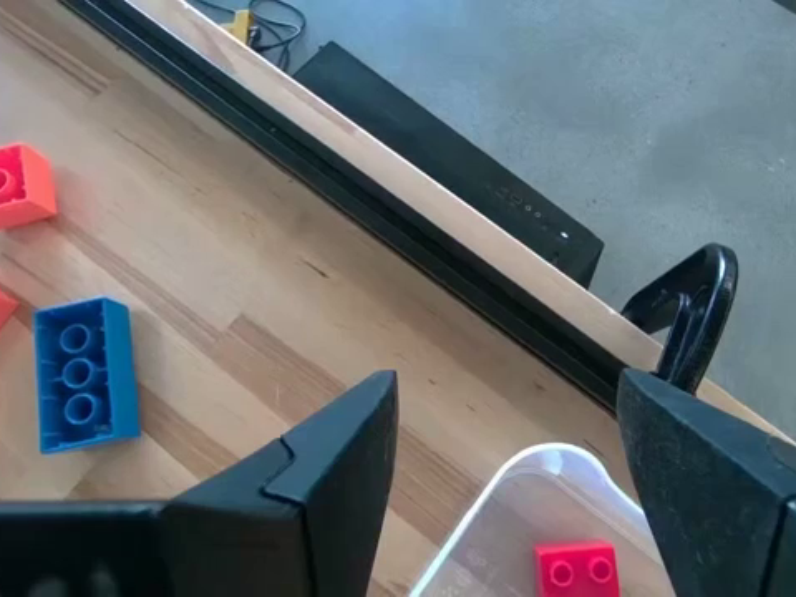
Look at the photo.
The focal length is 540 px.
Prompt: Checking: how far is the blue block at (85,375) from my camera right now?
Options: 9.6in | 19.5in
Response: 9.6in

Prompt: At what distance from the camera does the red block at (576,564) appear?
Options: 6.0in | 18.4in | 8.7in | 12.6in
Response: 8.7in

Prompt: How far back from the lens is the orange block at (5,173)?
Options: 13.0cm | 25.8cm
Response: 25.8cm

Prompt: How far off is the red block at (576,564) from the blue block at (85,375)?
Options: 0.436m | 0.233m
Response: 0.233m

